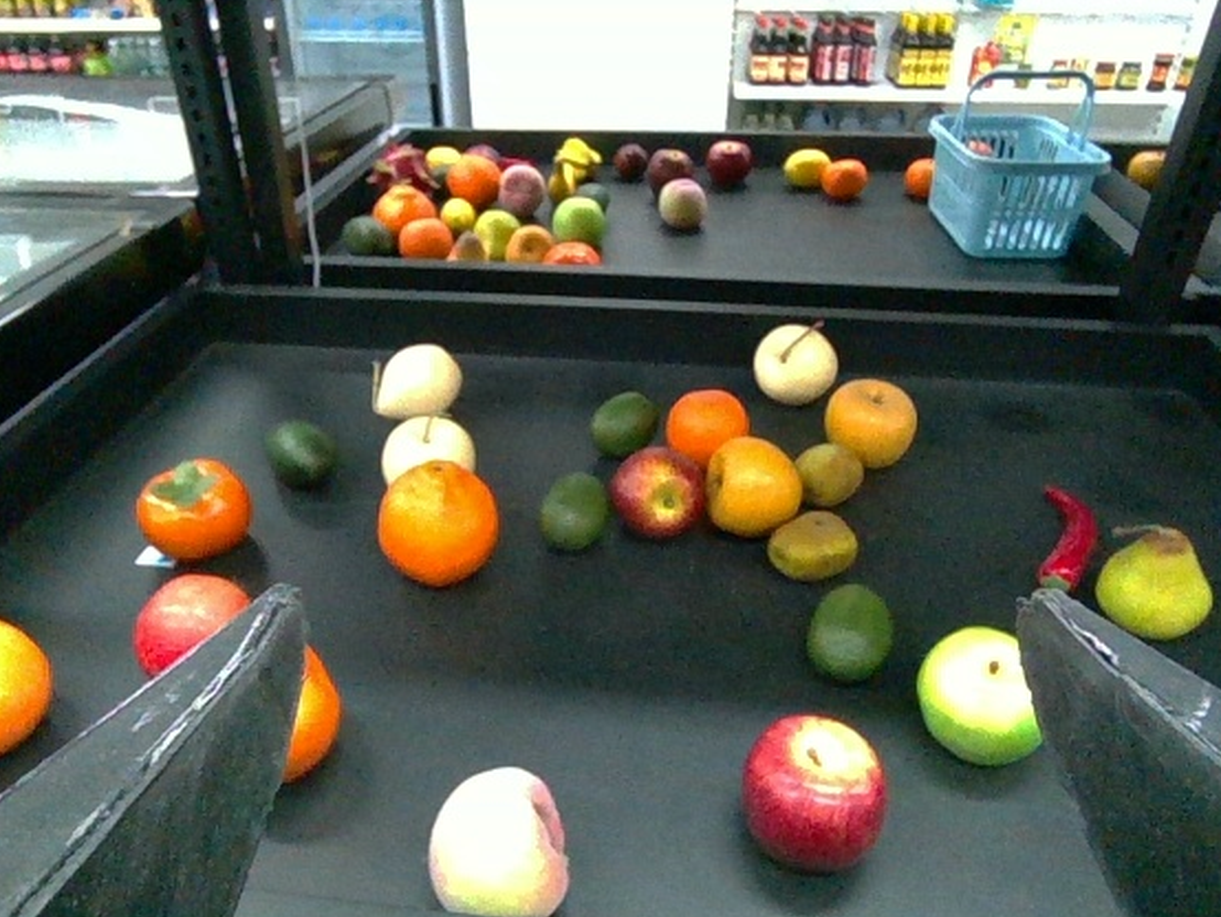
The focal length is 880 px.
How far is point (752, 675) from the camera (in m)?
0.640
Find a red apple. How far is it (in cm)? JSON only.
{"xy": [816, 790], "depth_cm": 49.0}
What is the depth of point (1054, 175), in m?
1.375
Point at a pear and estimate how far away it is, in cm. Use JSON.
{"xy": [1155, 583], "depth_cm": 67.0}
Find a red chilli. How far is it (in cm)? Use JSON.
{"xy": [1070, 534], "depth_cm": 77.5}
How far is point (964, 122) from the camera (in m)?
1.574
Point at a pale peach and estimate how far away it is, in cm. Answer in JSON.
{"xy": [499, 845], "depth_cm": 46.0}
